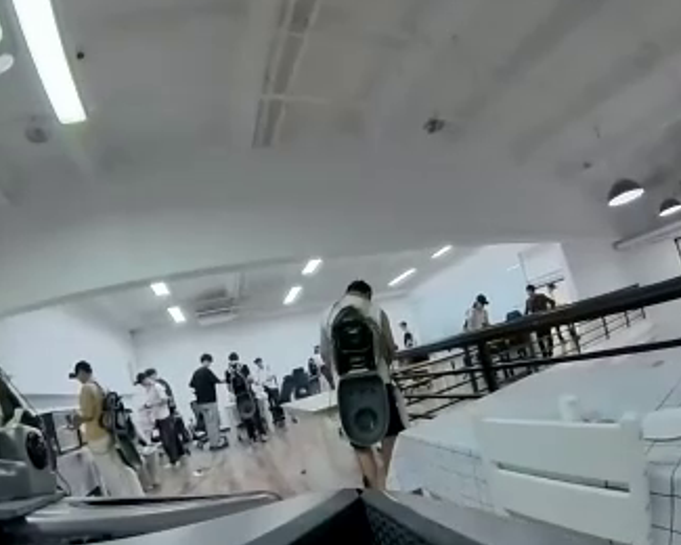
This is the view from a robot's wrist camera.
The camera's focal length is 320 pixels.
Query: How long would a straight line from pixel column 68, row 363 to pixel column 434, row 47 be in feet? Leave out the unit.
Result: 17.2
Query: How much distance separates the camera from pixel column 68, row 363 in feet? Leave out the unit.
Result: 10.6
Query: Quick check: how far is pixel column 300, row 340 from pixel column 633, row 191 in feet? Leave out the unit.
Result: 16.8
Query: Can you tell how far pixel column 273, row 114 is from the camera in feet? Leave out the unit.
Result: 9.2
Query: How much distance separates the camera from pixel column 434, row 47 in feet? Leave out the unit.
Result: 8.2
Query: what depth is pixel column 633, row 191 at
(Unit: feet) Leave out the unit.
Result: 9.9
